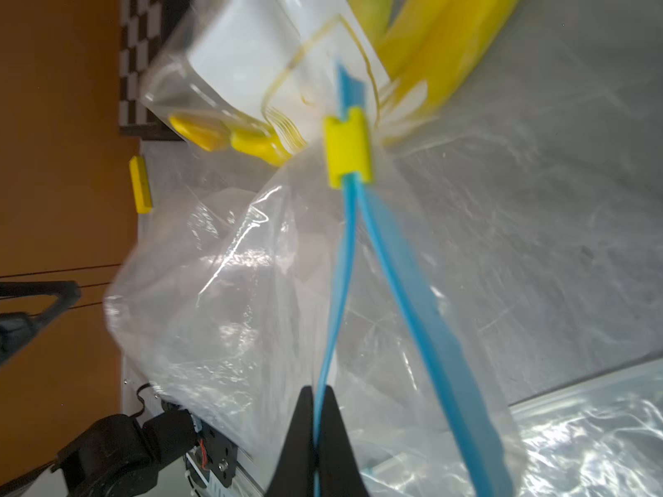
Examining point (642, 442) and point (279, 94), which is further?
point (642, 442)

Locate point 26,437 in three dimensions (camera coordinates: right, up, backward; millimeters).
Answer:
(-583, -337, -507)

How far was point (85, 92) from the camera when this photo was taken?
1.504 ft

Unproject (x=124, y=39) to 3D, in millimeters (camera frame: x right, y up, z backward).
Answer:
(-332, 312, -421)

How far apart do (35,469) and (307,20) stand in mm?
867

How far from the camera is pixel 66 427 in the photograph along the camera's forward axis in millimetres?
557

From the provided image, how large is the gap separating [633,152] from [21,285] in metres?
0.41

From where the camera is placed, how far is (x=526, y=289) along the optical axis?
18.3 cm

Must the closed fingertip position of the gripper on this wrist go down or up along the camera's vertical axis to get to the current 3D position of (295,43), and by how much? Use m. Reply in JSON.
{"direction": "up", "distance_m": 0.130}

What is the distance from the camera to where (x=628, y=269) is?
0.16m

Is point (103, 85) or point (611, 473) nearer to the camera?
point (611, 473)

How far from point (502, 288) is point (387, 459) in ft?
0.54

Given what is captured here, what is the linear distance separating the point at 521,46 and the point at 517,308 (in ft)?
0.50

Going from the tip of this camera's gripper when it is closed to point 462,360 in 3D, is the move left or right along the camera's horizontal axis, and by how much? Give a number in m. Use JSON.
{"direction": "right", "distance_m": 0.097}

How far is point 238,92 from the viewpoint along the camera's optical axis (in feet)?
0.45

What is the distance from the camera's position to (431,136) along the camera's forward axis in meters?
0.21

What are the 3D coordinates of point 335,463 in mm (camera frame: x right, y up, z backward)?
(1, -46, -64)

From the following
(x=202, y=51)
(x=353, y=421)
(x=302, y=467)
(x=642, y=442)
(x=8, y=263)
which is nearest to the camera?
(x=302, y=467)

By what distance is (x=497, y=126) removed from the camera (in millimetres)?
184

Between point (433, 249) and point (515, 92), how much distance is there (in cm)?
10.5

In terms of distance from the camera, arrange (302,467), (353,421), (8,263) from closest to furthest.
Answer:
(302,467)
(353,421)
(8,263)

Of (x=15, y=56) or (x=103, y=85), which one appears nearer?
(x=15, y=56)

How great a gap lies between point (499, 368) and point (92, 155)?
2.172 ft

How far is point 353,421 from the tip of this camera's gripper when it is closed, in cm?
18.0

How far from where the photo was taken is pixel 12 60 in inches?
15.18

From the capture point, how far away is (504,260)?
188 millimetres

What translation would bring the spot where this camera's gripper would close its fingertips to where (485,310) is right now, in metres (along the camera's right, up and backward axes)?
(0.108, 0.010, -0.100)
